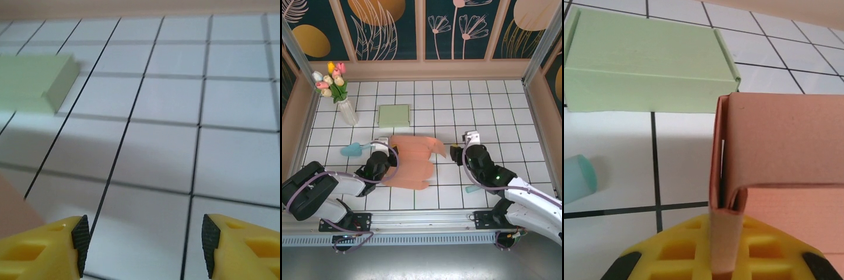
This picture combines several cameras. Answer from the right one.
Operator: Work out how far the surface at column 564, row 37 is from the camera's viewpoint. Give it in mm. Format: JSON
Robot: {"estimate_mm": 202}
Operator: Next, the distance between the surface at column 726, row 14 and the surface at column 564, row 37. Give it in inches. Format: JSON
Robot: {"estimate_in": 12.3}
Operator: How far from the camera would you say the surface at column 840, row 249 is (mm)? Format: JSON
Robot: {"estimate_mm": 130}
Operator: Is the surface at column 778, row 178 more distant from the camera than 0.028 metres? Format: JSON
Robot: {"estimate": true}
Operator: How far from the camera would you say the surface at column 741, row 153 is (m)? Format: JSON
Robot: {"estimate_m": 0.053}
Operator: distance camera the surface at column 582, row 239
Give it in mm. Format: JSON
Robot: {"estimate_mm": 144}
